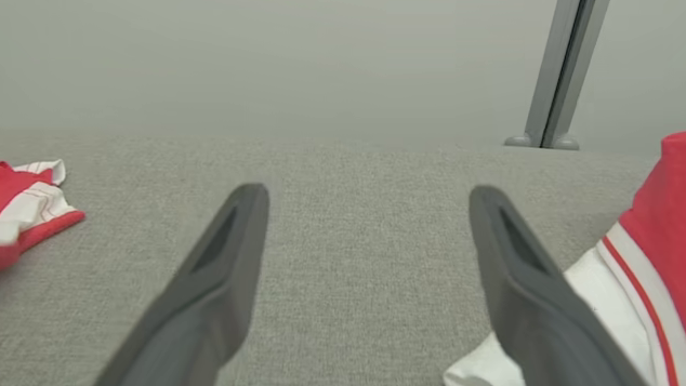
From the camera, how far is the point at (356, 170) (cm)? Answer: 39.2 centimetres
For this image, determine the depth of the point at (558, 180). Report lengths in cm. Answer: 39.2 centimetres
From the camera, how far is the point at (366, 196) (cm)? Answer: 36.0 centimetres
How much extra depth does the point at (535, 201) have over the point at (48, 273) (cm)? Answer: 7.2 centimetres
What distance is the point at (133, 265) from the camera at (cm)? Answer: 29.3 centimetres
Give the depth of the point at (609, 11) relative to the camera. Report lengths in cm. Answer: 64.6 centimetres
